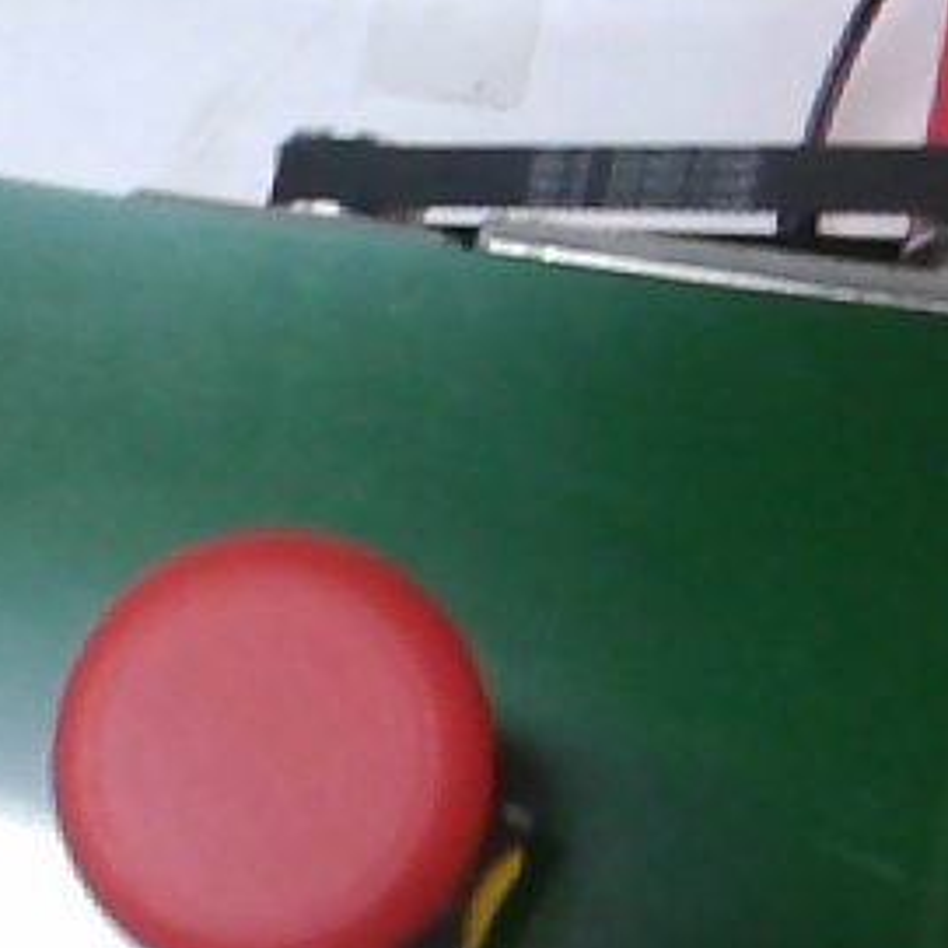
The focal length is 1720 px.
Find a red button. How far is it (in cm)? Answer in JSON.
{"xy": [274, 746], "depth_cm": 13.2}
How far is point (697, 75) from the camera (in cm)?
30.5
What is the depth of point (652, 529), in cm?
21.8
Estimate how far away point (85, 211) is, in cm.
23.8
